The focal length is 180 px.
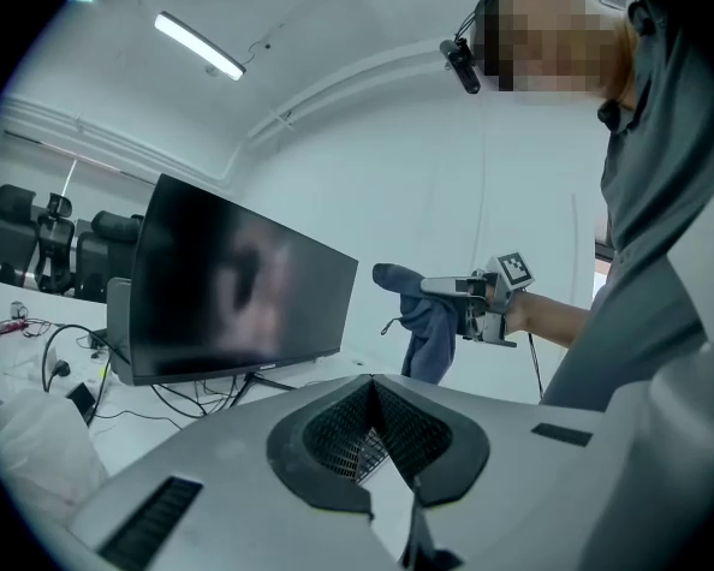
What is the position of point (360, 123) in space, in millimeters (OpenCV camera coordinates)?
(10, -1621, 1454)

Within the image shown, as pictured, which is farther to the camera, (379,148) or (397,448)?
(379,148)

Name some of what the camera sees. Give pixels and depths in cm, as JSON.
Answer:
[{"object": "cloth", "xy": [427, 322], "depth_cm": 29.3}]

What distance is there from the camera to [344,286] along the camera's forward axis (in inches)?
25.34

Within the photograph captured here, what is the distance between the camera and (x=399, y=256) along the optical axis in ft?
3.319

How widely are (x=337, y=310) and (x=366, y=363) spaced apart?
1.385ft

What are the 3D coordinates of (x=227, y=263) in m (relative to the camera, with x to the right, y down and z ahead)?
(-0.255, -0.043, 0.317)

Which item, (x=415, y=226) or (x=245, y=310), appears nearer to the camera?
(x=245, y=310)

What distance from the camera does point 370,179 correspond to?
48.56 inches

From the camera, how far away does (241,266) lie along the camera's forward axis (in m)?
0.341

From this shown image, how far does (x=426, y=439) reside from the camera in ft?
0.195

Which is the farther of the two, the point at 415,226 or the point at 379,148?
the point at 379,148

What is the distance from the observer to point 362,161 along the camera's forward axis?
131.8cm

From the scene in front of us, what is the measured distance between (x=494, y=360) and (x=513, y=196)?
0.849 meters

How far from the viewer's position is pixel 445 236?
889mm

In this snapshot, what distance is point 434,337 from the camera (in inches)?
10.82

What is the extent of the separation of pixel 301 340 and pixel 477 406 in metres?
0.521

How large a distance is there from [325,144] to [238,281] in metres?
2.007
